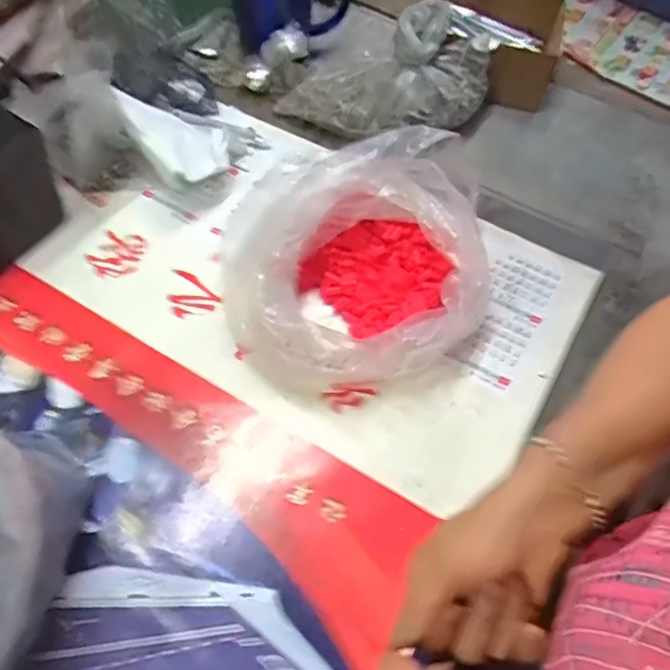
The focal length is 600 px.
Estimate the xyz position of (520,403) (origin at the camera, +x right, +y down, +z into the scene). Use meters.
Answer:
(0.152, 0.056, 0.490)

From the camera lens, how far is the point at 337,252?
0.53 metres

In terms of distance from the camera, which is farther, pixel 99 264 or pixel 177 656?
pixel 99 264

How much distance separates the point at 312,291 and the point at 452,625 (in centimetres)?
29.2

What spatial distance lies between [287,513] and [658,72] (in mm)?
617

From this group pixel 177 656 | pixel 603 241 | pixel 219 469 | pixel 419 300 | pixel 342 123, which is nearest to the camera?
pixel 177 656

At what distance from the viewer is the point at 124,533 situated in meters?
0.43

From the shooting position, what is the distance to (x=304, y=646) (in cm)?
39.4

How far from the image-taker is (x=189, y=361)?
19.67 inches

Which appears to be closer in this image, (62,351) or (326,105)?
(62,351)

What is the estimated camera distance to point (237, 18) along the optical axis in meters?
0.66

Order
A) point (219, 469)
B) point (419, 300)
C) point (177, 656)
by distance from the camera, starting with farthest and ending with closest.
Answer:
point (419, 300) → point (219, 469) → point (177, 656)

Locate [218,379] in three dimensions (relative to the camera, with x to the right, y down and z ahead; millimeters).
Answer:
(-96, 37, 493)

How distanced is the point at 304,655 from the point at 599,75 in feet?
2.25

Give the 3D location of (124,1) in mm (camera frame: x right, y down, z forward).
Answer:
(-199, -314, 563)

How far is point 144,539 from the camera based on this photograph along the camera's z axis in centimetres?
42.7

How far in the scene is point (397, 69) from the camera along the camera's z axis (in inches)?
24.45

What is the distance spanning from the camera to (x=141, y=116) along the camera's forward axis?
558mm

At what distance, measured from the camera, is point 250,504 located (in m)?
0.44

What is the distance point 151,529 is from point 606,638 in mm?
300

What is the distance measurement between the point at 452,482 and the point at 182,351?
0.806ft

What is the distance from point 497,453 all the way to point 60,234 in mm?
435

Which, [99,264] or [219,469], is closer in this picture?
[219,469]
